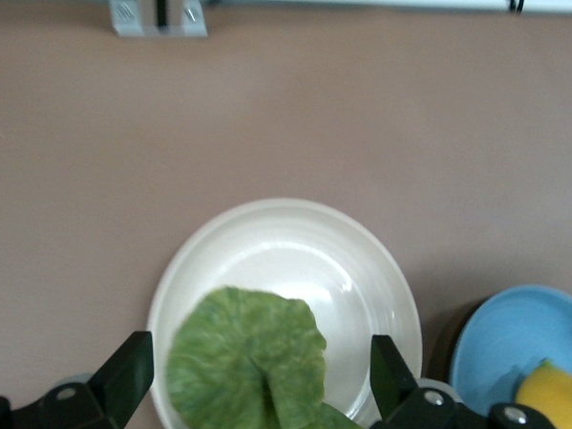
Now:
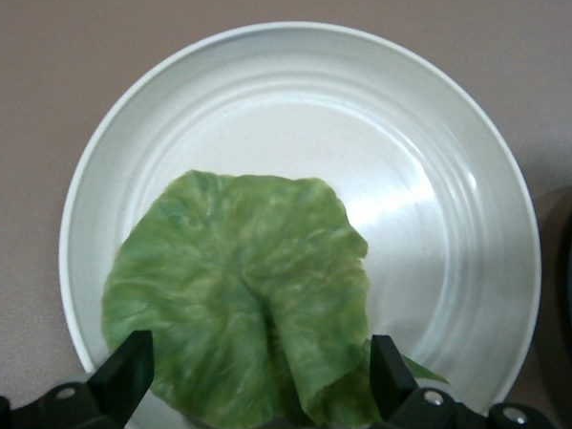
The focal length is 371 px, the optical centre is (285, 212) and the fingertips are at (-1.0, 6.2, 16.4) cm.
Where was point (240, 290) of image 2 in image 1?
[249, 365]
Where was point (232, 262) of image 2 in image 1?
[245, 347]
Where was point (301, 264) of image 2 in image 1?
[287, 351]
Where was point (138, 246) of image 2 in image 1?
[187, 333]
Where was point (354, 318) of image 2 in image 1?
[317, 388]
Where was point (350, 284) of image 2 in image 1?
[316, 366]
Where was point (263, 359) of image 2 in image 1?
[261, 410]
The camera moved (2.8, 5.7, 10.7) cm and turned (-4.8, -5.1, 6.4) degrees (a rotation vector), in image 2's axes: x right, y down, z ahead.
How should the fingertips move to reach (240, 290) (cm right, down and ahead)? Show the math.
In image 1: (249, 365)
Lens distortion: small
Without the rotation = (249, 365) rotated by (4.8, 5.1, -6.4) degrees = (298, 331)
Parallax in x = 298 − 240 = 58 px
Pixels from centre = 298 − 285 = 13 px
Depth = (focal length × move right − pixels from centre × move ahead) ÷ parallax = (371 × 2.8 − 13 × 10.7) ÷ 58 = (1038.8 − 139.1) ÷ 58 = 899.7 ÷ 58 = 15.5 cm
Right of the camera = (x − centre x) × depth ÷ focal length = (240 − 285) × 15.5 ÷ 371 = -1.9 cm
Down from the camera = (y − centre y) × depth ÷ focal length = (290 − 212) × 15.5 ÷ 371 = 3.3 cm
From the fingertips = (right, down, depth) − fingertips = (-1.9, 3.3, 15.5) − (-1.0, 6.2, 16.4) = (-0.9, -2.9, -0.9) cm
Between the fingers? no
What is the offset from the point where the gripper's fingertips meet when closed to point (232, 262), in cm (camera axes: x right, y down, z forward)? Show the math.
In image 1: (245, 347)
Lens distortion: small
Without the rotation = (245, 347) rotated by (4.8, 5.1, -6.4) degrees = (292, 314)
Parallax in x = 292 − 232 = 60 px
Pixels from centre = 292 − 285 = 7 px
Depth = (focal length × move right − pixels from centre × move ahead) ÷ parallax = (371 × 2.8 − 7 × 10.7) ÷ 60 = (1038.8 − 74.9) ÷ 60 = 963.9 ÷ 60 = 16.1 cm
Right of the camera = (x − centre x) × depth ÷ focal length = (232 − 285) × 16.1 ÷ 371 = -2.3 cm
Down from the camera = (y − centre y) × depth ÷ focal length = (262 − 212) × 16.1 ÷ 371 = 2.2 cm
From the fingertips = (right, down, depth) − fingertips = (-2.3, 2.2, 16.1) − (-1.0, 6.2, 16.4) = (-1.3, -4.0, -0.3) cm
Between the fingers? no
